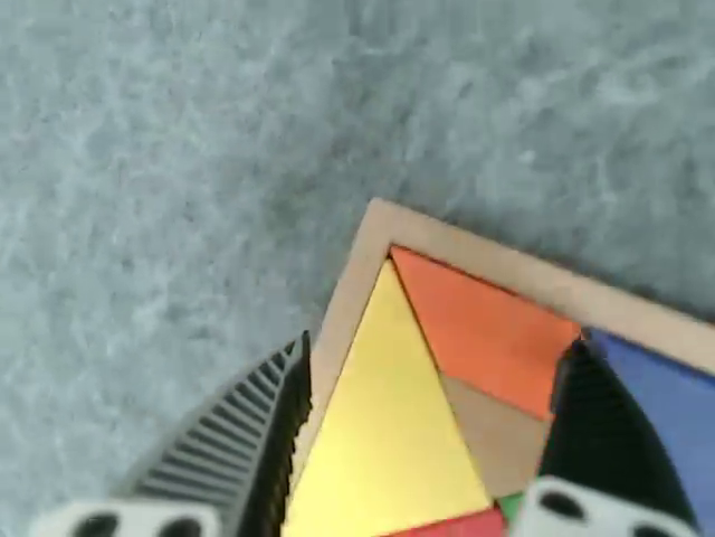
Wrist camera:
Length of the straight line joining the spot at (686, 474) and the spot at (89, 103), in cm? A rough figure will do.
21
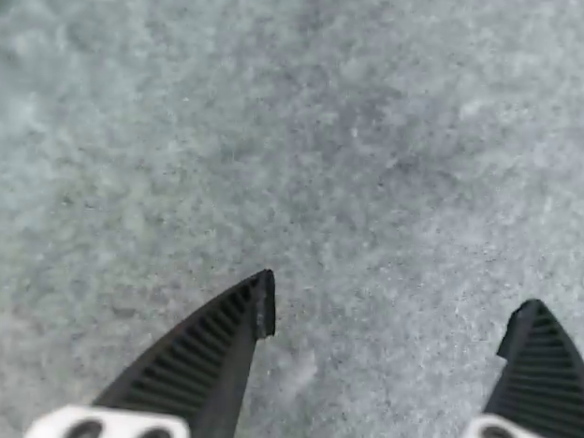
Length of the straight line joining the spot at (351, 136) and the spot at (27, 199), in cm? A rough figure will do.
12
